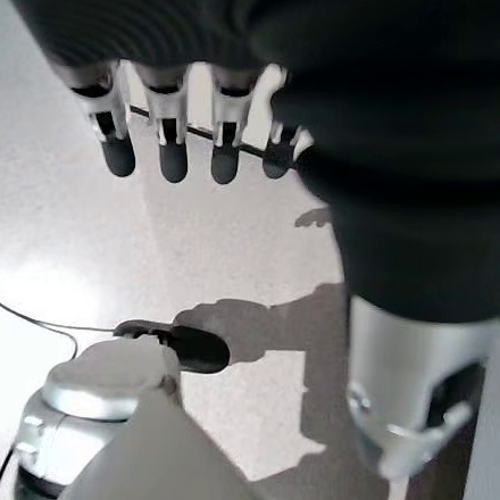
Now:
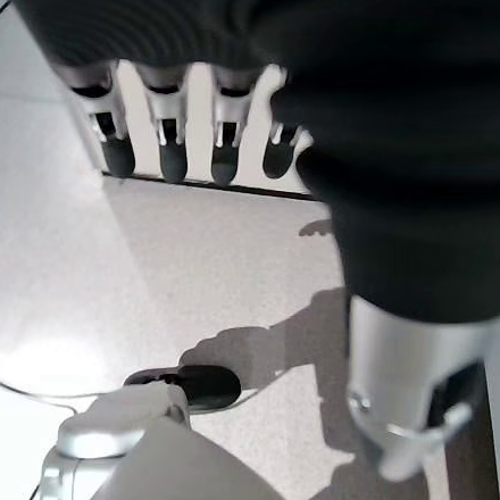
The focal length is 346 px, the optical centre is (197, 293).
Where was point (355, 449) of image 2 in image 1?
[326, 441]
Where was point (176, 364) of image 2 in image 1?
[171, 321]
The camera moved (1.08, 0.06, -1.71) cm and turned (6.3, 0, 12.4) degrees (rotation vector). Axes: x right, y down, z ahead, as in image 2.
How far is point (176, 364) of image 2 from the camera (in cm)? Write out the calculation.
Same point in image 1: (171, 321)
Lens distortion: small
Without the rotation = (171, 321) rotated by (-6.3, 0, -12.4) degrees = (181, 365)
Disparity in x = 181 - 176 = 5 px, too small to triangulate
Depth by eye ≈ 63.1 cm
